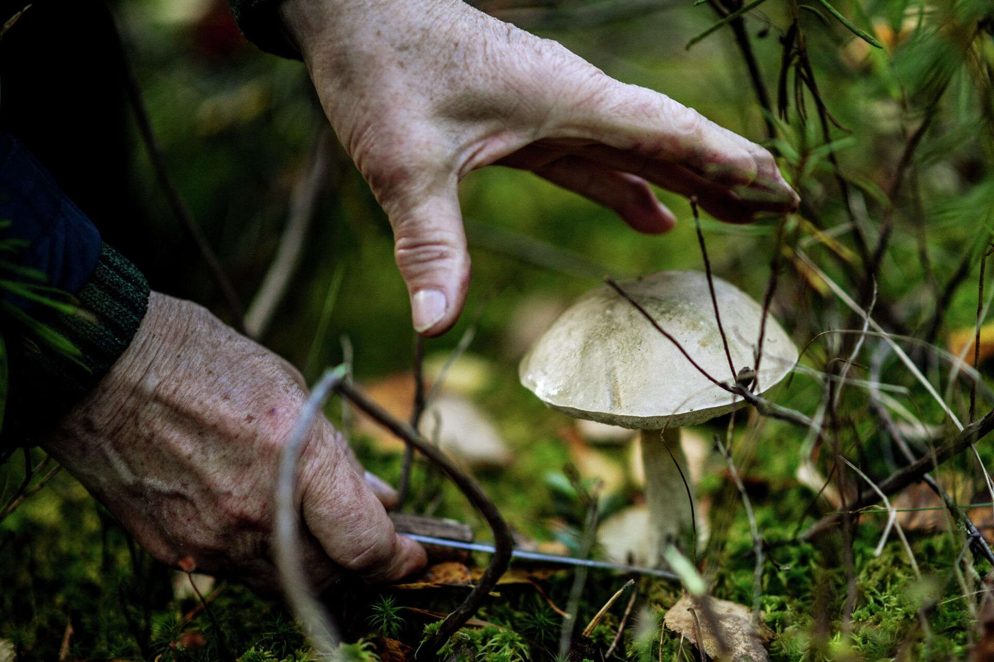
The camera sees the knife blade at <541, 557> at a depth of 0.269 metres.
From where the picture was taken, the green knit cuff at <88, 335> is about 0.236 metres away.
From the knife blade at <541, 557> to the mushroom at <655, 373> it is 0.082 metres.
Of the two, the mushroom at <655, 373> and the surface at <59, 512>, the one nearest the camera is the mushroom at <655, 373>.
